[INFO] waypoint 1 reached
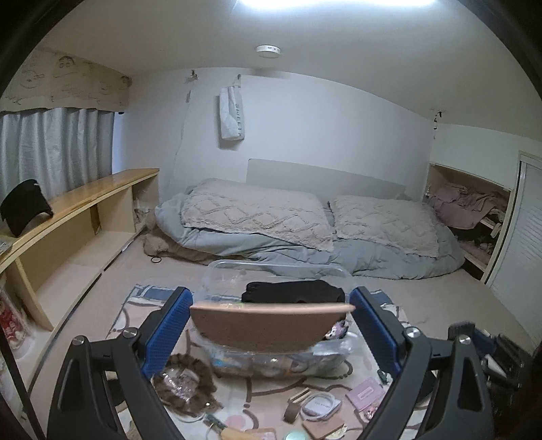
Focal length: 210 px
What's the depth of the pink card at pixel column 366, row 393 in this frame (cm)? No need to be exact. 36
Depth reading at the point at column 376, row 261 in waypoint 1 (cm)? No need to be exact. 91
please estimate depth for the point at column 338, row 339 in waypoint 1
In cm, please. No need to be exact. 38
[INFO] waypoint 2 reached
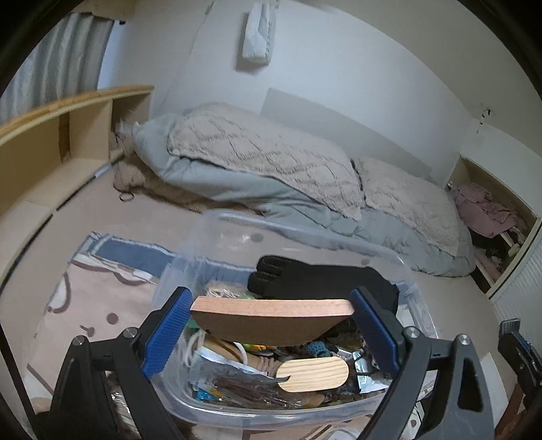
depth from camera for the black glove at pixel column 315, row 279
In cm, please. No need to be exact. 29
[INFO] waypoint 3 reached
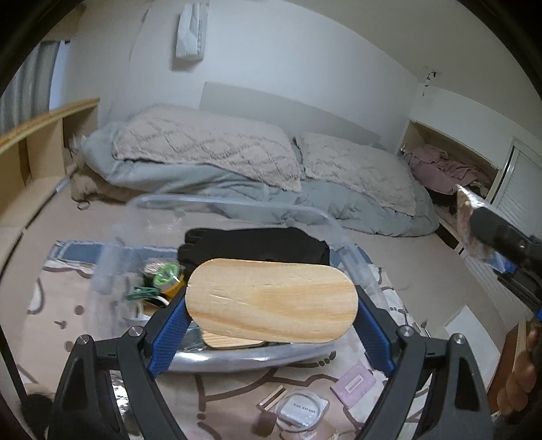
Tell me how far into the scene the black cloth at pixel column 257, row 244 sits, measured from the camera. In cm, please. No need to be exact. 33
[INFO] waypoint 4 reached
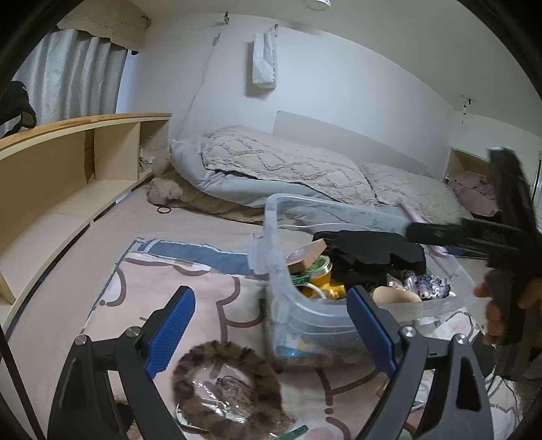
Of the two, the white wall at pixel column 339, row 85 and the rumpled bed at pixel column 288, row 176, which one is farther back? white wall
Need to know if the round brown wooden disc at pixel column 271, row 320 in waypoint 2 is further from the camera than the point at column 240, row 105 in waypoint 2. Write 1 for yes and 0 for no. 0
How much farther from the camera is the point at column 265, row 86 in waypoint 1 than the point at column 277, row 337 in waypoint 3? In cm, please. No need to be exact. 91
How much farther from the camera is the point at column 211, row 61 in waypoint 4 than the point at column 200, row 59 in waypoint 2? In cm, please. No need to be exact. 10
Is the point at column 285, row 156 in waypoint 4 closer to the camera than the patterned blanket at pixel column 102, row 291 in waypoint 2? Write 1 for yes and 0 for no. 0
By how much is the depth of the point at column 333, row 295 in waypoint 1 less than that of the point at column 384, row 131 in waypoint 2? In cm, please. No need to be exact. 43
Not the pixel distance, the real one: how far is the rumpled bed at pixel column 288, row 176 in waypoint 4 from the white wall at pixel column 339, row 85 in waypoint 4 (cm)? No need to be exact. 72
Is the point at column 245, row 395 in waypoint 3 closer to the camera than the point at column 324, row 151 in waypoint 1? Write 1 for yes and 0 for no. 1
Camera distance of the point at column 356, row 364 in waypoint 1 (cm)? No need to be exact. 46
